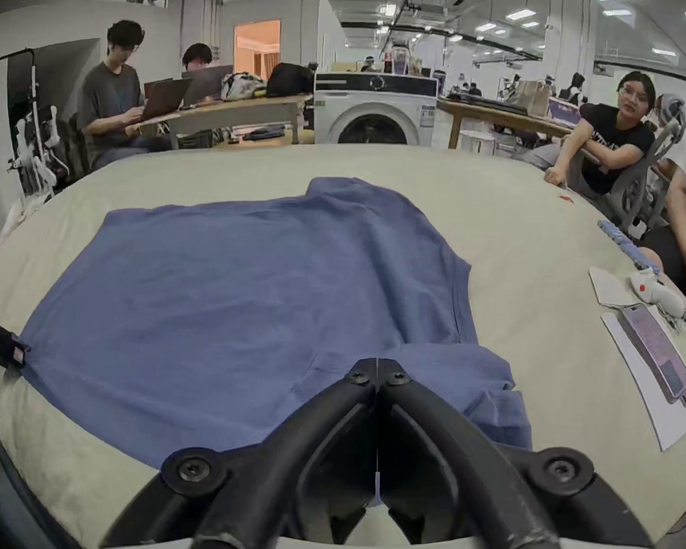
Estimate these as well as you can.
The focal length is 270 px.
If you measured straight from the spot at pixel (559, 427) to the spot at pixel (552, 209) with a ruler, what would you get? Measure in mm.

545 millimeters

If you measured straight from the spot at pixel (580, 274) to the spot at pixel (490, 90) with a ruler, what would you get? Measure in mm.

7886 millimeters

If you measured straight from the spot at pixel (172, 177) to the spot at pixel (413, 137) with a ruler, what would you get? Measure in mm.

1058 millimeters

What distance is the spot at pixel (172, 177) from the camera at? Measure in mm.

659 millimeters

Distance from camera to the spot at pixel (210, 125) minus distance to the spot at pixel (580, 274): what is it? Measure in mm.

836 millimeters

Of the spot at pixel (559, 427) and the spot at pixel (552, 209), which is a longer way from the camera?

The spot at pixel (552, 209)

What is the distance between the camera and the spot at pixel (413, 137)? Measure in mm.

1143 millimeters

